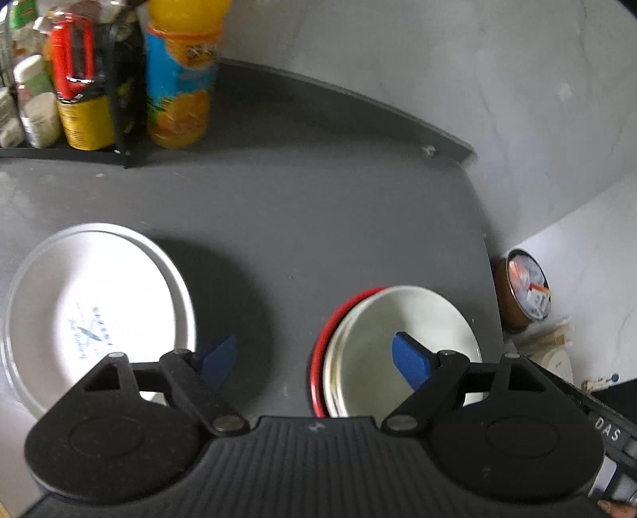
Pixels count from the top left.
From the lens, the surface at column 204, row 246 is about 300 millimeters away.
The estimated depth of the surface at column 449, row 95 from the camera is 422 millimeters.
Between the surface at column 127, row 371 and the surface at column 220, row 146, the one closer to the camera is the surface at column 127, row 371.
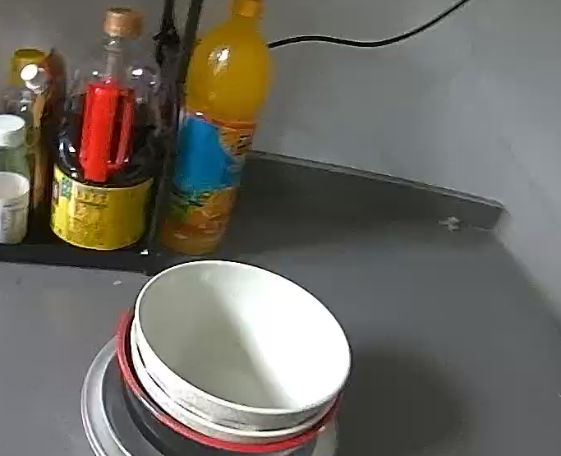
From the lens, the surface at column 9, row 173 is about 550 millimeters away.
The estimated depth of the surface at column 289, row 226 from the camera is 785 millimeters.
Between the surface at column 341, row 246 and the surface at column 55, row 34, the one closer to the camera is the surface at column 55, row 34.
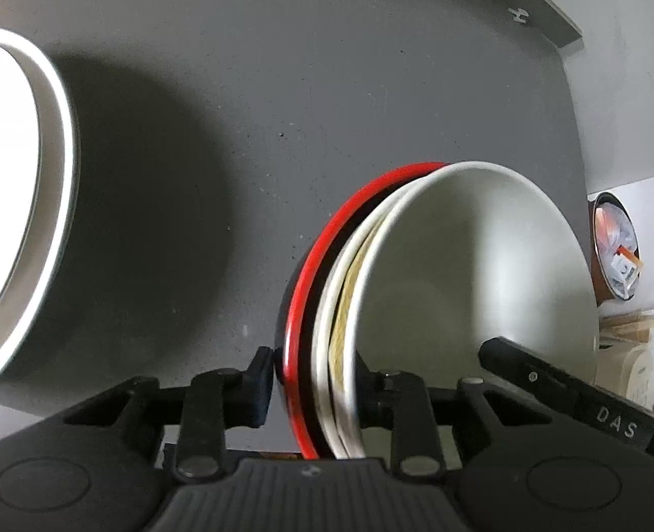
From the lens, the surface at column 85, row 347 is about 160 millimeters away.
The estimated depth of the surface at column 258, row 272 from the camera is 202 millimeters.
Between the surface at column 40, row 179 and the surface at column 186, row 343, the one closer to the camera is the surface at column 40, row 179.
